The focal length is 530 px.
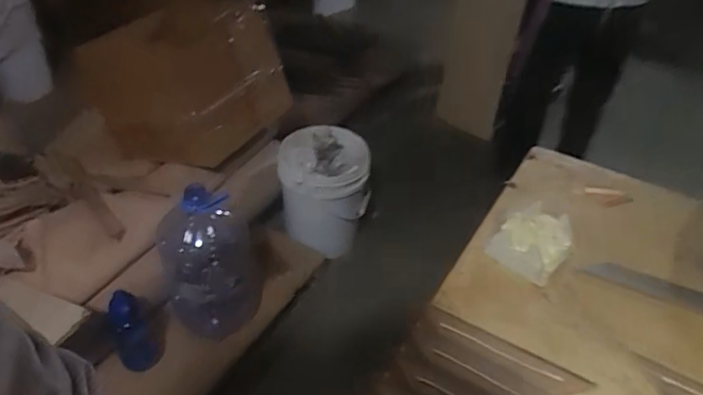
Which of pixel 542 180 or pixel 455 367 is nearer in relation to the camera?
pixel 455 367

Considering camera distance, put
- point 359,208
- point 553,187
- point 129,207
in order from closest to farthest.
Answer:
point 553,187, point 129,207, point 359,208

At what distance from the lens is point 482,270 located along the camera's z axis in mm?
795

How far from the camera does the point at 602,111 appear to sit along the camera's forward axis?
2.565 m

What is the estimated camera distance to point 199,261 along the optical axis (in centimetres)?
134.3

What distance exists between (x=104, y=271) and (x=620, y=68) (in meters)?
2.181

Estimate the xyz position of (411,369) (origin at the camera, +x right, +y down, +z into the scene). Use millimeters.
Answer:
(72, 211, 663)

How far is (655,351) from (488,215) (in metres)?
0.297

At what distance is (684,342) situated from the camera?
724mm

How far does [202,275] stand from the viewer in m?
1.338

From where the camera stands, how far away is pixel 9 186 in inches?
53.85

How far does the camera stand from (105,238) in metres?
1.438

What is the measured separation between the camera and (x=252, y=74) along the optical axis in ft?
5.717

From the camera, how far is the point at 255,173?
1.925 m

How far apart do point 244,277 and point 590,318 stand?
0.948 meters

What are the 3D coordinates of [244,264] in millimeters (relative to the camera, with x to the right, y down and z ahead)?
(-299, 185, 1470)

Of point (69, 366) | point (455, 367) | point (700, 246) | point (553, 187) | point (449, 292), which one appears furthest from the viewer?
point (553, 187)

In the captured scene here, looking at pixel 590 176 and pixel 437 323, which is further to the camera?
pixel 590 176

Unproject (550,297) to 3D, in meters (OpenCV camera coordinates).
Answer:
(0.282, 0.142, 0.777)

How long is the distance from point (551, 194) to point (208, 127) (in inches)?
35.75

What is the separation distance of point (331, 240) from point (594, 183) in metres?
1.091

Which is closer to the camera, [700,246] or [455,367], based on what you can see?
[455,367]

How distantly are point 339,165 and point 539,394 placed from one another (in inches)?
46.29
